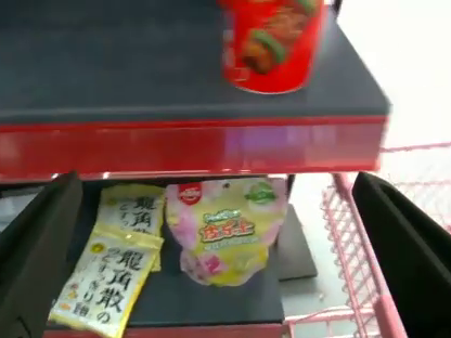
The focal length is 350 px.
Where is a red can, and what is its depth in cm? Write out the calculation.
Pixel: (272, 26)
Endpoints: (223, 47), (316, 47)
Span in pixels = 316 − 223 = 93 px
True span ≈ 6.3 cm
Depth = focal length × true span / span in pixels = 350 × 6.3 / 93 = 23.7 cm
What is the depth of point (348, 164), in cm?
26.8
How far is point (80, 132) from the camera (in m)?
0.240
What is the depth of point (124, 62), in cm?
28.7
